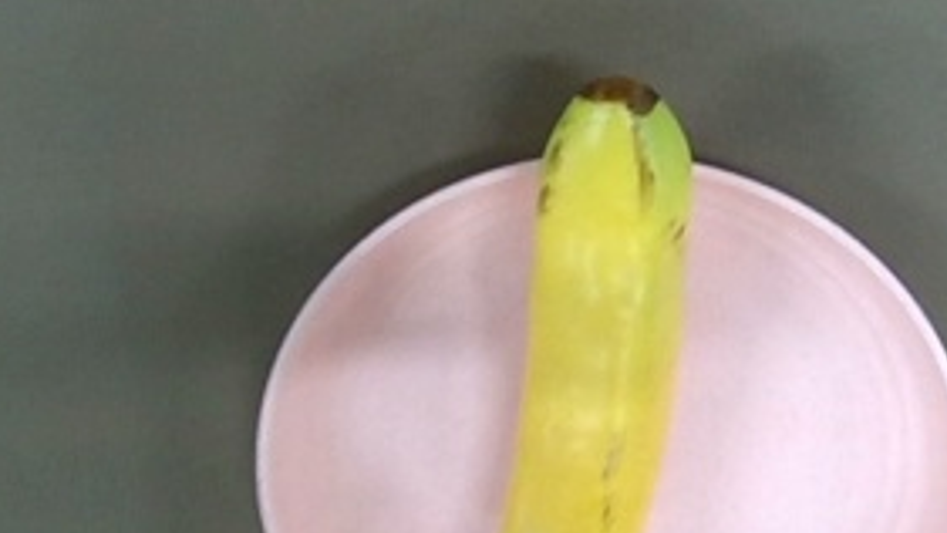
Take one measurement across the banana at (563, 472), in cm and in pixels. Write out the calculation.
Physical size ≈ 3.8 cm
Edges: (512, 464), (655, 487)
Size in the image = √((655 − 512)² + (487 − 464)²) = 145 px
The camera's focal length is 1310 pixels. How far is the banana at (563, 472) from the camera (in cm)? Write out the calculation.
Depth = focal length × physical size / size in the image = 1310 × 3.8 / 145 = 34.3 cm
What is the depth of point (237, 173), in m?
0.36
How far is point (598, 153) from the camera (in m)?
0.28
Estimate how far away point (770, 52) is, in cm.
33.8
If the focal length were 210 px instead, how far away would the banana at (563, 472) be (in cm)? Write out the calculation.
Depth = focal length × physical size / size in the image = 210 × 3.8 / 145 = 5.5 cm
